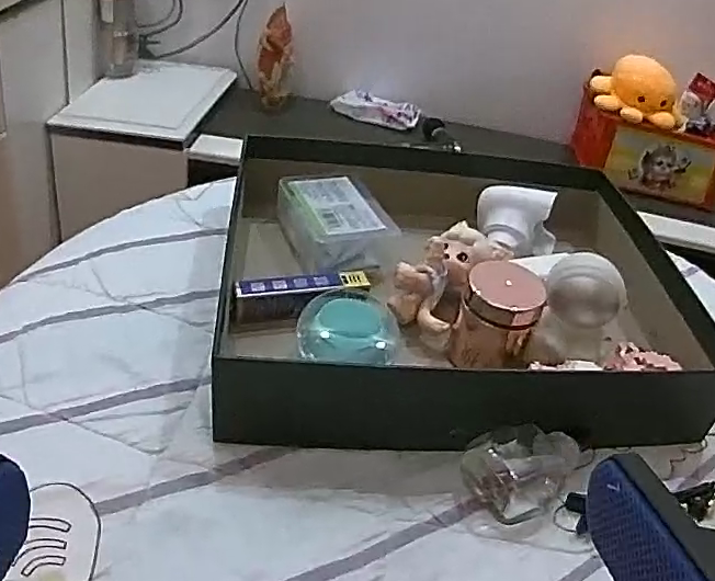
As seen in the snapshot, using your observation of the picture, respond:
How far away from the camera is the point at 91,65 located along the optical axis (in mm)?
1346

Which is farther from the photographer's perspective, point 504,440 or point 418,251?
point 418,251

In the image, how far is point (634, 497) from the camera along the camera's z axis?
0.312ft

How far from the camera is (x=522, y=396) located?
0.306 meters

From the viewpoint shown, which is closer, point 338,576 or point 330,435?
point 338,576

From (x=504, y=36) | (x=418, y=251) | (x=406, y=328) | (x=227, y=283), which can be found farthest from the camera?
(x=504, y=36)

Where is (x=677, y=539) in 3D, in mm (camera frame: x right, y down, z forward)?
(45, 35, 83)

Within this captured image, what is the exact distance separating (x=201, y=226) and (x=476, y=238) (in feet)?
0.614

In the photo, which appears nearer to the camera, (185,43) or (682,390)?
(682,390)

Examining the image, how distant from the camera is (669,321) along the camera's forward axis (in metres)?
0.399

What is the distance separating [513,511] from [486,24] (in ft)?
4.289

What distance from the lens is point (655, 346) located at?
0.412m

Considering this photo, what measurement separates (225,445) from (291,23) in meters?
1.304

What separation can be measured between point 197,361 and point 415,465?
0.126m

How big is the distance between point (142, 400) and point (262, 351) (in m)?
0.074

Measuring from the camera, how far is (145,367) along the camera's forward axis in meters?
0.338

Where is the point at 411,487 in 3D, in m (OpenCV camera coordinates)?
(0.026, 0.092, 0.306)

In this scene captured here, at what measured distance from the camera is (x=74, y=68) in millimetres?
1270

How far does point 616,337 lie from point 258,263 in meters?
0.240

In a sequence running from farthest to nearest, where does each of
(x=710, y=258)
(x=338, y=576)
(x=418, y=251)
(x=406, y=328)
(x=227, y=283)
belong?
(x=710, y=258), (x=418, y=251), (x=406, y=328), (x=227, y=283), (x=338, y=576)

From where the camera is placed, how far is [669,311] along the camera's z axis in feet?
1.309

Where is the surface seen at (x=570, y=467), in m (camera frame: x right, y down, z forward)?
(0.107, 0.088, 0.317)

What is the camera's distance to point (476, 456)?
0.992 ft
